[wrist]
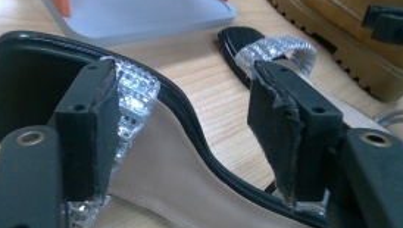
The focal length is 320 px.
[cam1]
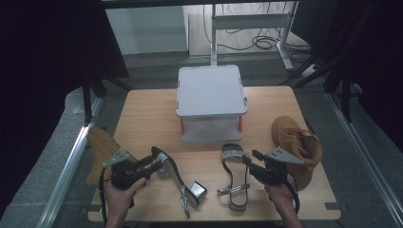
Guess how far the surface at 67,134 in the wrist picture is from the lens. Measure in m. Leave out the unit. 0.076
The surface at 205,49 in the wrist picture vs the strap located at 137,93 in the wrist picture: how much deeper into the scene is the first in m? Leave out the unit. 0.223
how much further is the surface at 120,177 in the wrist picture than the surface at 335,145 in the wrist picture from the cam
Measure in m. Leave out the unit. 0.109
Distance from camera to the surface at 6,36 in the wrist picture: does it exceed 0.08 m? yes
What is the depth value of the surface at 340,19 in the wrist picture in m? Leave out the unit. 0.465
